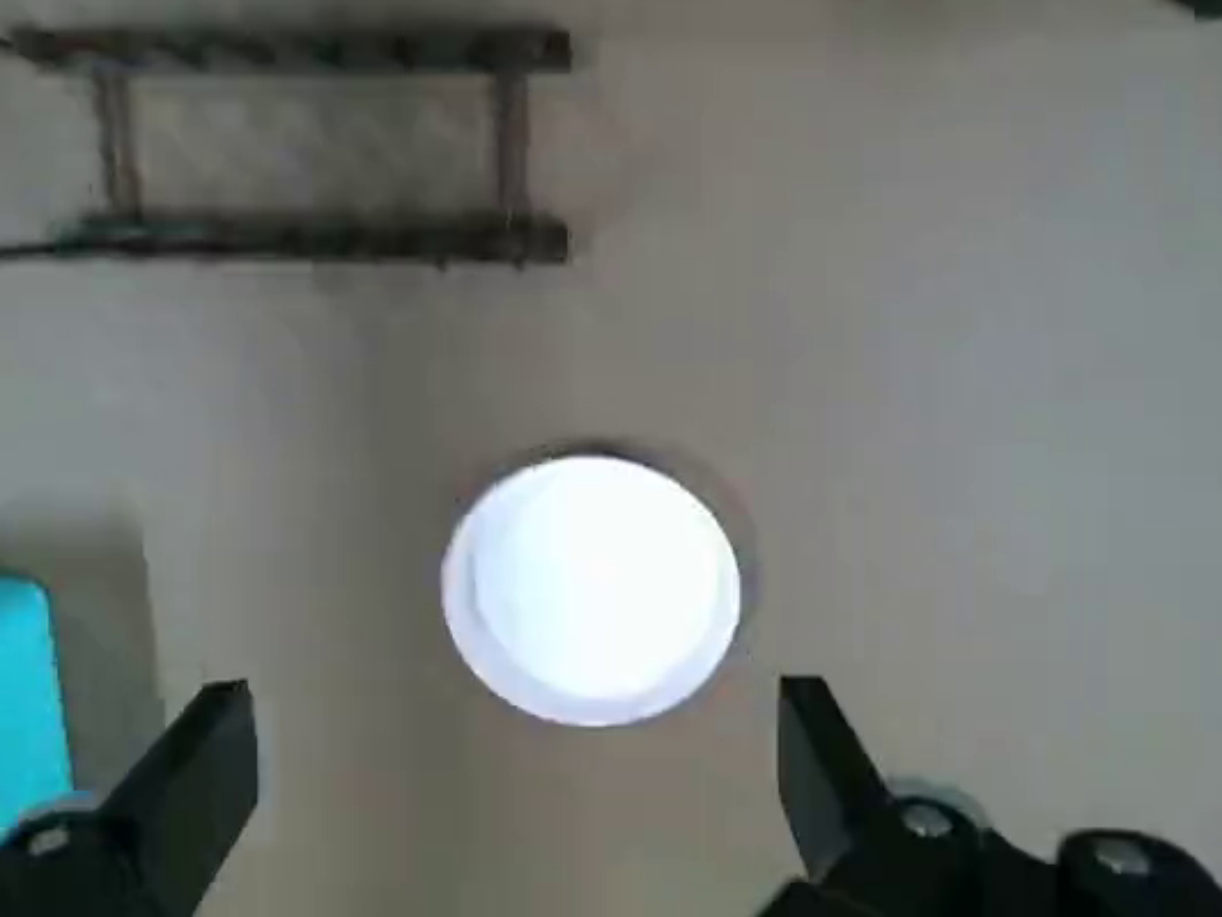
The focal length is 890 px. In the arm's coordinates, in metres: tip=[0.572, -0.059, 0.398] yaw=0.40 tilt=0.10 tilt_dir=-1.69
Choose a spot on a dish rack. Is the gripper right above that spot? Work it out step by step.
Dish rack: at (283, 145)
Where the gripper would land: (594, 328)
Offset right in the picture ≈ -0.184 m
Offset up in the picture ≈ 0.110 m
Picture right, in the arm's axes = (cos(yaw), sin(yaw)) = (cos(0.40), sin(0.40)) = (0.921, 0.389)
Picture up, in the arm's axes = (-sin(yaw), cos(yaw)) = (-0.389, 0.921)
Move = offset right * picture right + offset up * picture up = -0.184 * (0.921, 0.389) + 0.110 * (-0.389, 0.921) = (-0.212, 0.030) m
New position = tip + move = (0.572, -0.059) + (-0.212, 0.030) = (0.360, -0.029) m
Length of the move = sqrt((-0.212)^2 + 0.030^2) = 0.214 m
Lined up (within 0.02 m)? 0.214 >= 0.02, so no
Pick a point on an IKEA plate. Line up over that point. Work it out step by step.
IKEA plate: at (589, 589)
Where the gripper would land: (594, 328)
Offset right in the picture ≈ -0.004 m
Offset up in the picture ≈ -0.172 m
Picture right, in the arm's axes = (cos(yaw), sin(yaw)) = (cos(0.40), sin(0.40)) = (0.921, 0.389)
Picture up, in the arm's axes = (-sin(yaw), cos(yaw)) = (-0.389, 0.921)
Move = offset right * picture right + offset up * picture up = -0.004 * (0.921, 0.389) + (-0.172) * (-0.389, 0.921) = (0.063, -0.160) m
New position = tip + move = (0.572, -0.059) + (0.063, -0.160) = (0.635, -0.219) m
Length of the move = sqrt(0.063^2 + (-0.160)^2) = 0.172 m
Lined up before moving (within 0.02 m)? 0.172 >= 0.02, so no
